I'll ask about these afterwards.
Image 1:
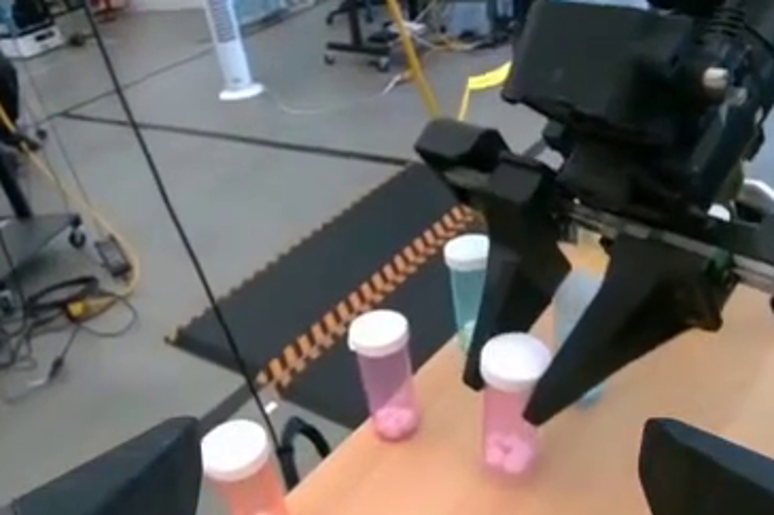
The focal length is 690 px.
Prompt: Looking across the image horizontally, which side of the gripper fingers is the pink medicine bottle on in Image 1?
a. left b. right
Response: b.

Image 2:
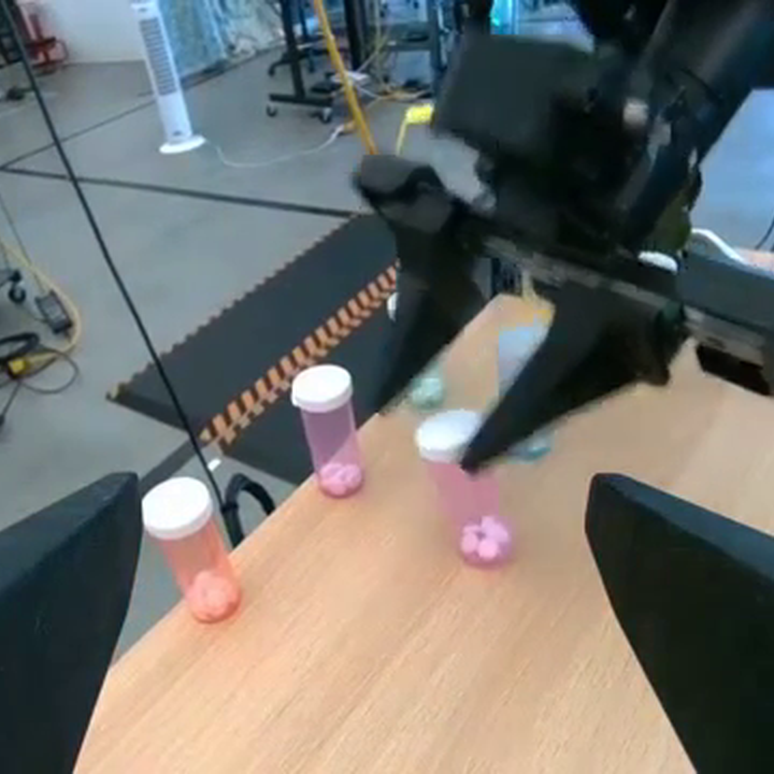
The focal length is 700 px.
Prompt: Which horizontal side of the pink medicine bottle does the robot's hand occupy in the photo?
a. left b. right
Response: b.

